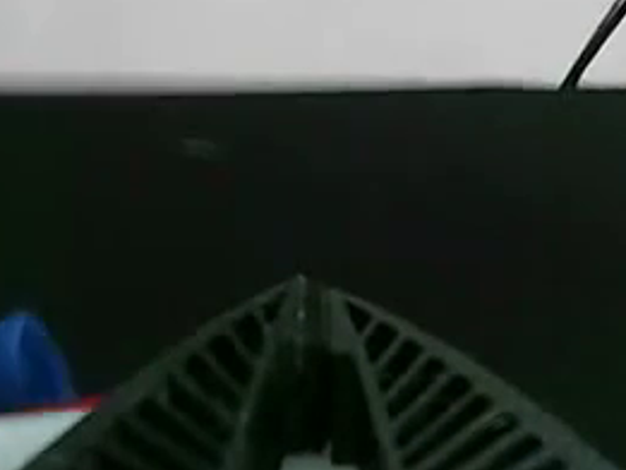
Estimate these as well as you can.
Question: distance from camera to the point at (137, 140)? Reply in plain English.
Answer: The depth of the point at (137, 140) is 317 millimeters.

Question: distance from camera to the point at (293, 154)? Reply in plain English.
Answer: The depth of the point at (293, 154) is 332 millimeters.

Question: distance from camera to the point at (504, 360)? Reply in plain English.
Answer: The depth of the point at (504, 360) is 292 millimeters.

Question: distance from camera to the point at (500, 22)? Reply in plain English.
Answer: The depth of the point at (500, 22) is 360 millimeters.

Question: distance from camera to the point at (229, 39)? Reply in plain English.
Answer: The depth of the point at (229, 39) is 331 millimeters.

